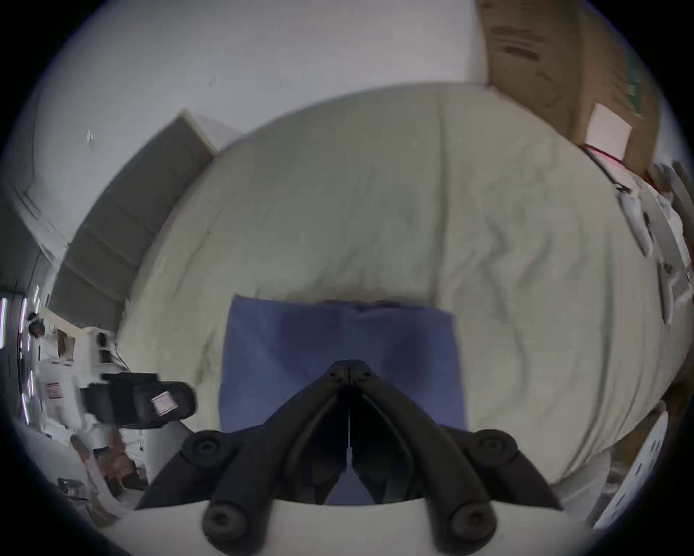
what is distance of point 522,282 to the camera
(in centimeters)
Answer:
15.9 centimeters
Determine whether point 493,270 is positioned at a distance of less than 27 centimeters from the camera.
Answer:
yes
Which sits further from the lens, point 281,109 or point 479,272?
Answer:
point 281,109
